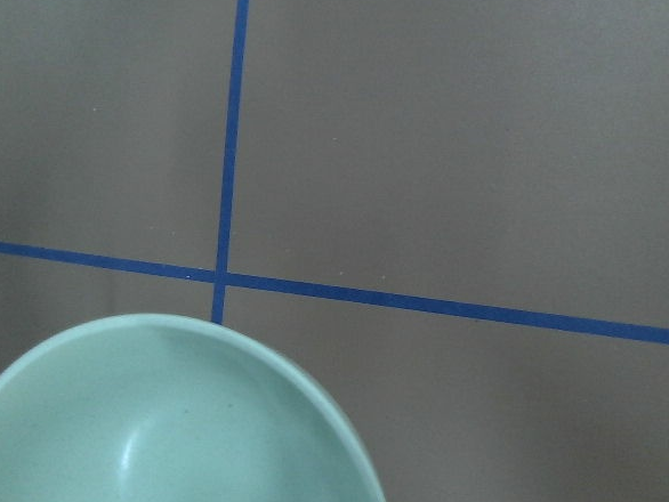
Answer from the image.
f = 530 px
The spot at pixel (586,325) is more remote from the camera than the spot at pixel (195,405) by 0.160 metres.
The distance from the camera to the spot at pixel (561,113) comes out to 0.353 metres.
The distance between the lens and the spot at pixel (33,406) is 0.179 metres.
Of the spot at pixel (626,484) and the spot at pixel (255,229), the more distant from the viewpoint is the spot at pixel (255,229).
The direct distance between the spot at pixel (563,84) and the spot at pixel (255,229) works out to 0.244 metres.
Looking through the camera, the spot at pixel (563,84) is about 0.353 metres away.
